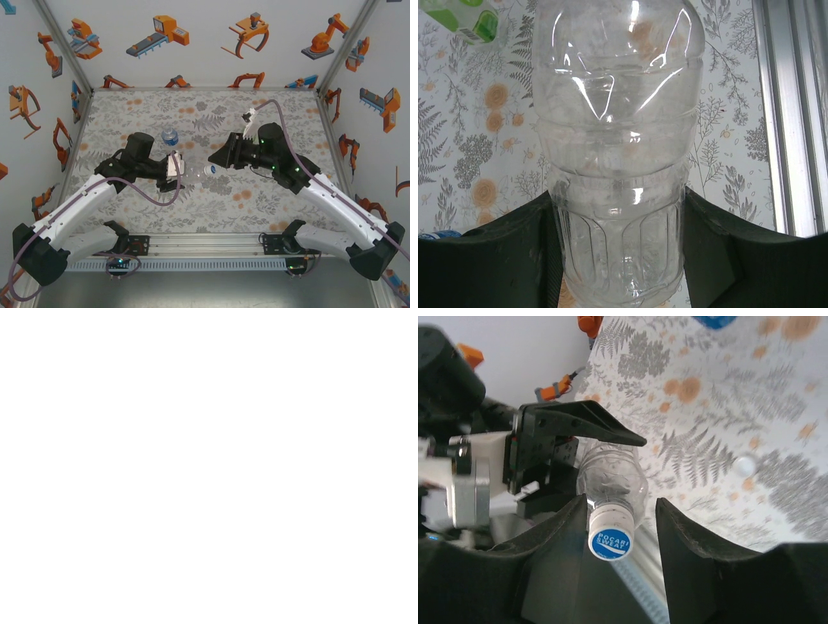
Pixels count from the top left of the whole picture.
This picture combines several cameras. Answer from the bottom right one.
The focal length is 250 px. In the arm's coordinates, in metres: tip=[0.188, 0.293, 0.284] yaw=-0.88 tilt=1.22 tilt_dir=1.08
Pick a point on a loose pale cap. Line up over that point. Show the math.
Loose pale cap: pixel (745, 466)
Going straight down, the gripper lands at: (771, 509)
Error right in the picture ≈ -0.029 m
Error up in the picture ≈ 0.063 m
Picture right, in the arm's axes = (cos(yaw), sin(yaw)) = (cos(-0.88), sin(-0.88)) = (0.637, -0.771)
Picture up, in the arm's axes = (-sin(yaw), cos(yaw)) = (0.771, 0.637)
Move = error right * picture right + error up * picture up = -0.029 * (0.637, -0.771) + 0.063 * (0.771, 0.637) = (0.030, 0.062) m
Target = tip + move = (0.188, 0.293) + (0.030, 0.062) = (0.218, 0.355) m
Distance to move = sqrt(0.030^2 + 0.062^2) = 0.069 m
Lined up before moving (within 0.02 m)? 0.069 >= 0.02, so no
